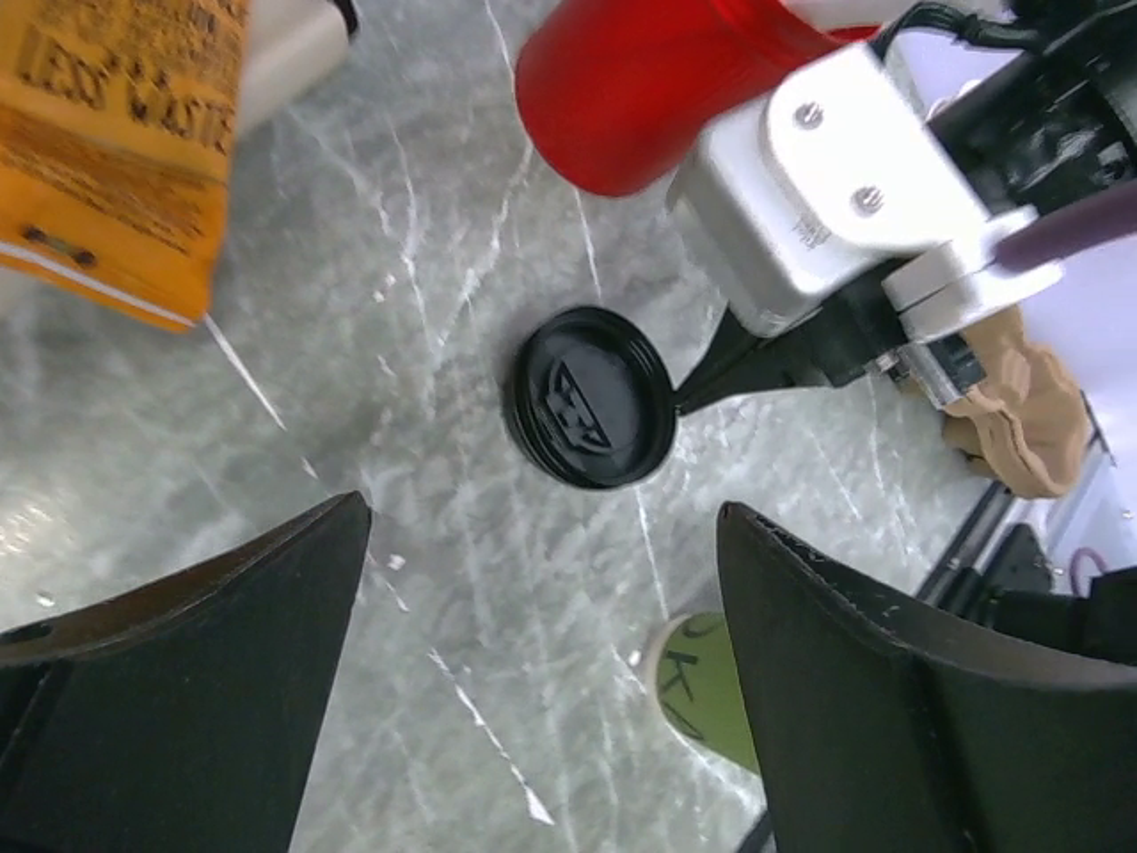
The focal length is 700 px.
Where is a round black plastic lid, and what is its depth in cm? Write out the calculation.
Location: (590, 409)
Opposite edges: (529, 338), (657, 467)
Size in the image = √((657 − 529)² + (467 − 338)²) = 182 px
Actual size ≈ 9.4 cm
Distance = focal length × actual size ÷ size in the image = 700 × 9.4 ÷ 182 = 36.2 cm
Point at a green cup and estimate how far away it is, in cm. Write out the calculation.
Location: (693, 667)
Opposite edges: (681, 619), (710, 749)
Size in the image = √((710 − 681)² + (749 − 619)²) = 133 px
Actual size ≈ 6.4 cm
Distance = focal length × actual size ÷ size in the image = 700 × 6.4 ÷ 133 = 33.7 cm
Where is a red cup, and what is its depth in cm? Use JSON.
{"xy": [622, 79], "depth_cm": 31.9}
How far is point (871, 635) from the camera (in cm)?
7.8
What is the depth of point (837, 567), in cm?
10.1
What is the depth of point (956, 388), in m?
0.184
